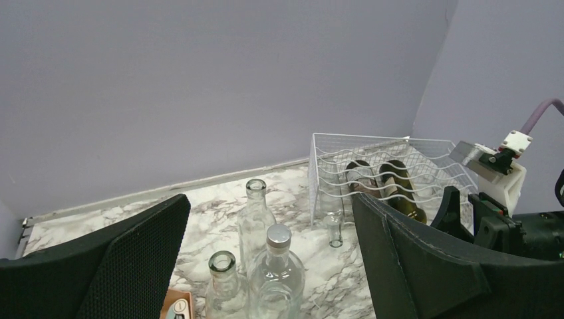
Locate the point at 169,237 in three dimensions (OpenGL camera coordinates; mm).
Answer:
(-49, -32, -122)

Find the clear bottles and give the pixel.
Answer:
(256, 222)

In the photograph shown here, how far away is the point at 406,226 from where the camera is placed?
3.85 inches

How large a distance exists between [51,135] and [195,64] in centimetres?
33.8

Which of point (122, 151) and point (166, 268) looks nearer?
point (166, 268)

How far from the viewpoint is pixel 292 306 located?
44.3cm

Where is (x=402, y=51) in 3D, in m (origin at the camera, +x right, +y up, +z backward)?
(0.337, 0.320, -0.822)

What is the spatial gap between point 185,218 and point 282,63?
2.046 ft

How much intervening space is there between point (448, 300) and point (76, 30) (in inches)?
26.36

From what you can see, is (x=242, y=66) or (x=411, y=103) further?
(x=411, y=103)

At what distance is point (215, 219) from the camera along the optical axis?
697 millimetres

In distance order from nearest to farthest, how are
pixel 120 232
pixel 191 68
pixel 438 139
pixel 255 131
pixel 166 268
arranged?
pixel 120 232
pixel 166 268
pixel 191 68
pixel 255 131
pixel 438 139

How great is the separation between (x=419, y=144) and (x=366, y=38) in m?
0.455

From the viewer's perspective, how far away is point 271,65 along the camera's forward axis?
0.696 metres

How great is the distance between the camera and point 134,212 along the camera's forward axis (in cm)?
70.4

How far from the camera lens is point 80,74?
0.558 metres

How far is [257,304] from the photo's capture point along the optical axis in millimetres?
431

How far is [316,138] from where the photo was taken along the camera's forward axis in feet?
2.928
